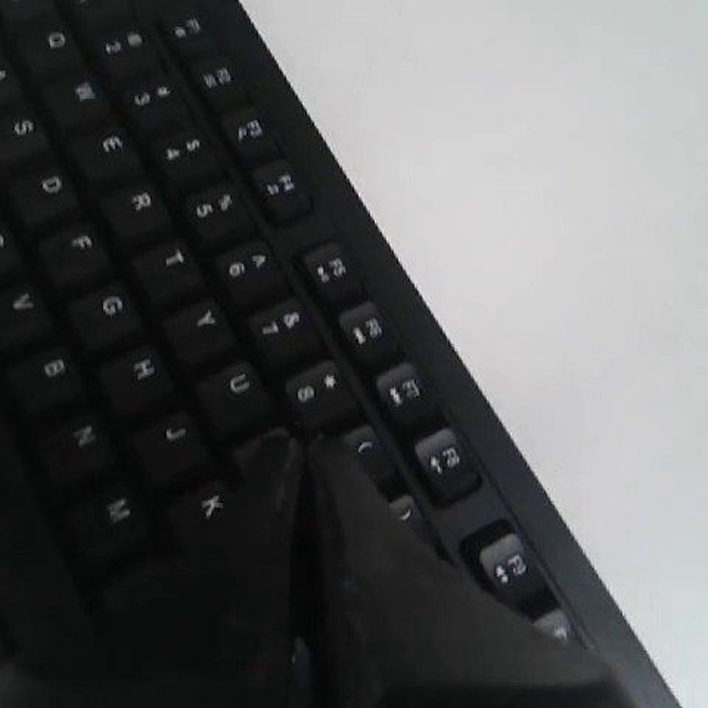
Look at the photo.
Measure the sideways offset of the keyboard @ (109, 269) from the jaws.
For the keyboard @ (109, 269): 4.7cm left.

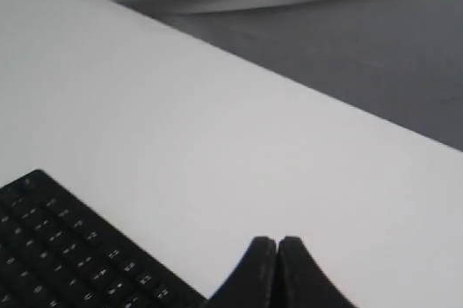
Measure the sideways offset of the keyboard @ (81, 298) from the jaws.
For the keyboard @ (81, 298): 14.2cm left.

